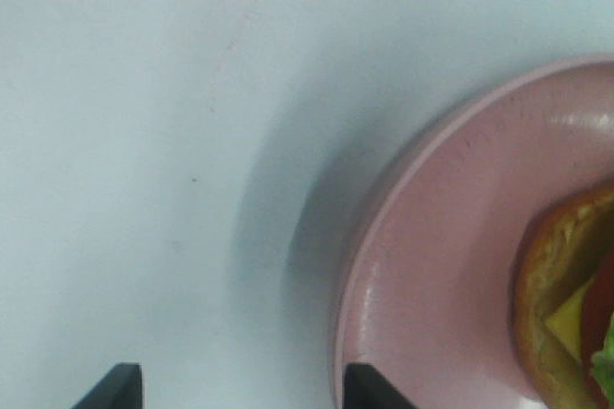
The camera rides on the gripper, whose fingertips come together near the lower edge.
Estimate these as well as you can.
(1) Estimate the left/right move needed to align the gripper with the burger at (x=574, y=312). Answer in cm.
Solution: Right by 11.5 centimeters
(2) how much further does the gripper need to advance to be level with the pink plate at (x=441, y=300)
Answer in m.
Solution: ~0.107 meters
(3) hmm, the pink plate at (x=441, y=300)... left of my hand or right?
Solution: Right
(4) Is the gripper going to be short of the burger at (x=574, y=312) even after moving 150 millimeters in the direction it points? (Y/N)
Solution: N
